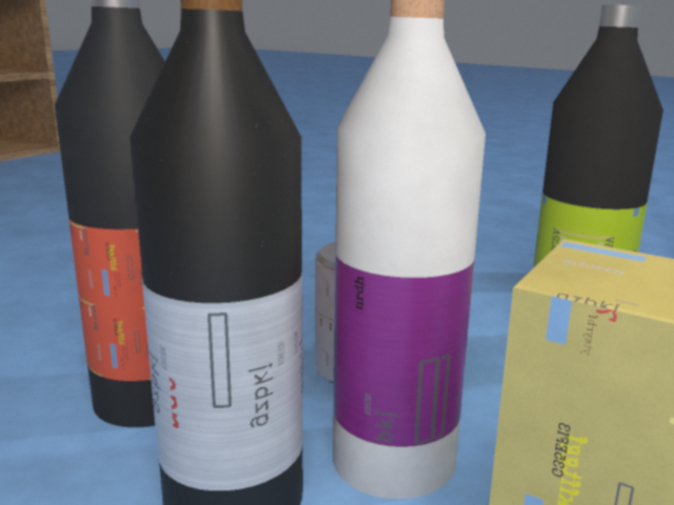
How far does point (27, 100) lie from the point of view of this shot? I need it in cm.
Around 147.9 cm.
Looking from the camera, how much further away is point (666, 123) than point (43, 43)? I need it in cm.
Around 75.1 cm.
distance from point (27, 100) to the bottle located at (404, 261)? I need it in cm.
Around 135.6 cm.
